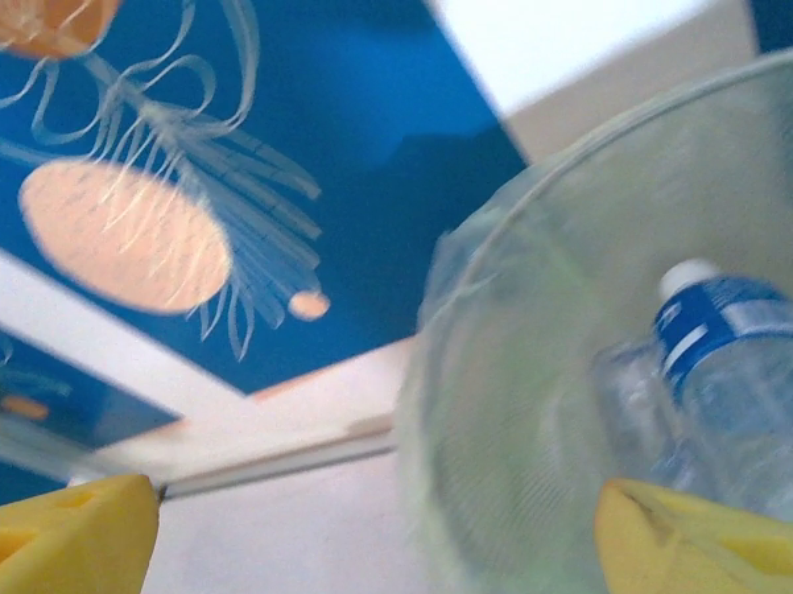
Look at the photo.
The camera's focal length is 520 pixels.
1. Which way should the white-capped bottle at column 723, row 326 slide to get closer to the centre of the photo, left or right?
Left.
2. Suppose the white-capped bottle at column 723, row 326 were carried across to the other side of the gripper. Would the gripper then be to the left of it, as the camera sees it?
No.
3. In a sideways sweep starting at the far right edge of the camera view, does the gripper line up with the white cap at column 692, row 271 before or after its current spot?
Before.
